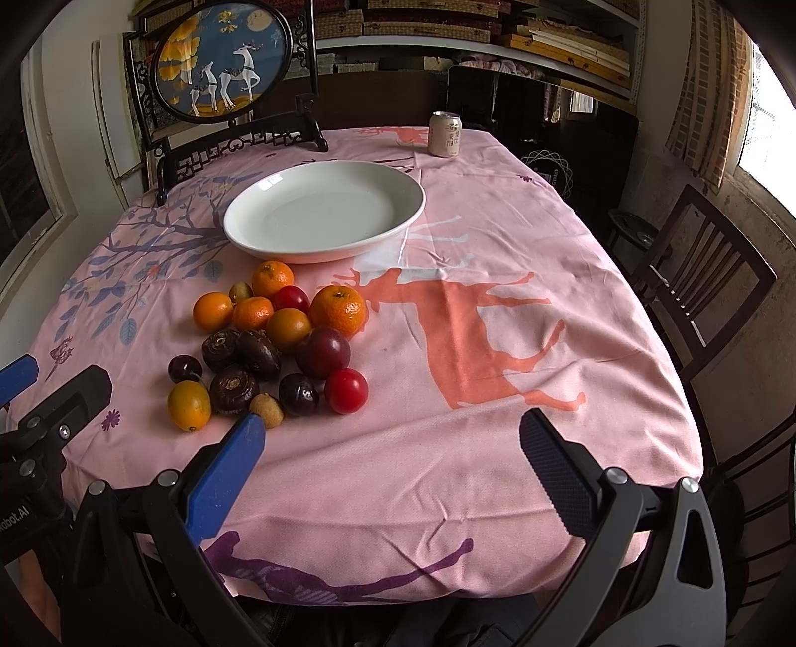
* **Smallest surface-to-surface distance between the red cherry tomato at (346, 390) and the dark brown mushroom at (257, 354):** 40 mm
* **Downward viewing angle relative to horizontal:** 49°
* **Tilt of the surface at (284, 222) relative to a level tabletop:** 2°
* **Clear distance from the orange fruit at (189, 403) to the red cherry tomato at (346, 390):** 88 mm
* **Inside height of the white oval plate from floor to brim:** 29 mm
